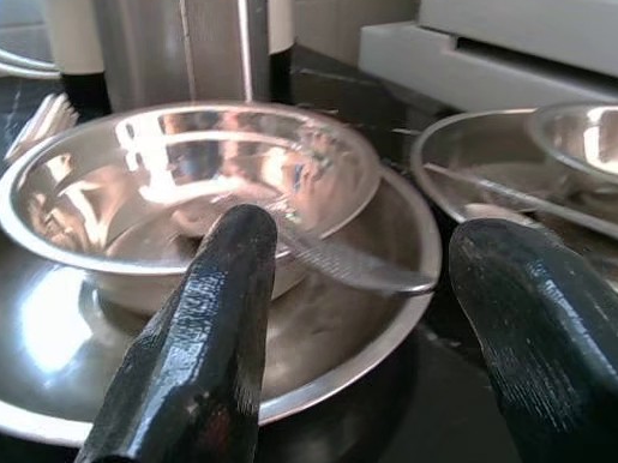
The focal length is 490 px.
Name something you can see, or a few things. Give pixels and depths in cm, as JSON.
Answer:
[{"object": "plate", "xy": [7, 346], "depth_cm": 17.0}, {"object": "steel bowl", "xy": [181, 196], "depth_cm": 22.8}]

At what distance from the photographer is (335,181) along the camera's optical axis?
0.681 ft

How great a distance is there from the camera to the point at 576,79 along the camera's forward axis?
369 millimetres

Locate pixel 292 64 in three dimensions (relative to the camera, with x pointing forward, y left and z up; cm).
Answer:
(51.2, 1.8, 18.1)

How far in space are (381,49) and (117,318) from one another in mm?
445

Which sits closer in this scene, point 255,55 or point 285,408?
point 285,408

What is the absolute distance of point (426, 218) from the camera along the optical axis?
19.7 centimetres

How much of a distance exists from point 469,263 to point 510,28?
38.2 centimetres

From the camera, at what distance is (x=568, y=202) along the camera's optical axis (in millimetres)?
242

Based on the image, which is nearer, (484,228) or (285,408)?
(484,228)

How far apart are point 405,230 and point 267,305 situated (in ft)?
0.418

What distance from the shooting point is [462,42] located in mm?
456

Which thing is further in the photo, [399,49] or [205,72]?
[399,49]

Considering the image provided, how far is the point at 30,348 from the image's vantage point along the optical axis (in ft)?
0.568

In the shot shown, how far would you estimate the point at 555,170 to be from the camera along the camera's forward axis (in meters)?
0.246

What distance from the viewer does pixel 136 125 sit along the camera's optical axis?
8.70 inches

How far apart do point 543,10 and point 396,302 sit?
12.48 inches

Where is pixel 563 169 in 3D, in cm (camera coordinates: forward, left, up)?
(23.5, -12.4, 3.0)
